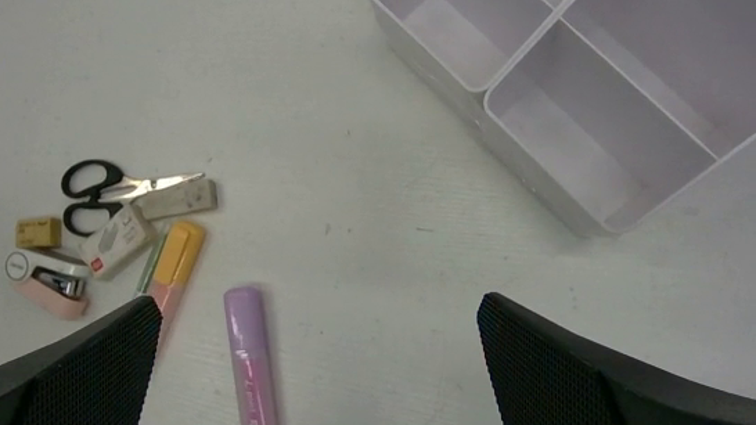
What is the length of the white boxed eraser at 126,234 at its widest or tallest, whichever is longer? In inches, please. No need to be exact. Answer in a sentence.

Measured along its longest side, the white boxed eraser at 126,234 is about 2 inches.

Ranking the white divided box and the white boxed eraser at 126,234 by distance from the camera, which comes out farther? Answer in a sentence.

In terms of distance to the camera, between the white divided box and the white boxed eraser at 126,234 the larger belongs to the white boxed eraser.

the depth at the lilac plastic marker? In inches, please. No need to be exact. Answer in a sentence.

Along the camera's viewing axis, the lilac plastic marker is 14 inches out.

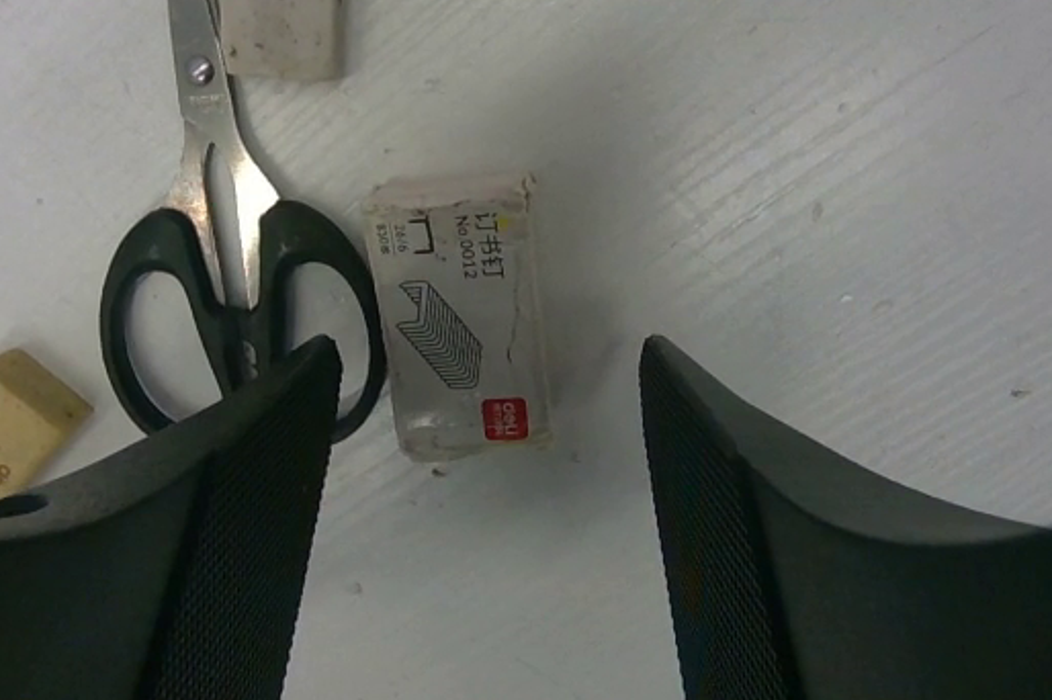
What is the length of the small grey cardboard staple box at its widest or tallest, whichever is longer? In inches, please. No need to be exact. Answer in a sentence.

Measured along its longest side, the small grey cardboard staple box is about 2 inches.

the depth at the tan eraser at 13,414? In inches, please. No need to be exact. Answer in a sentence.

Along the camera's viewing axis, the tan eraser at 13,414 is 6 inches out.

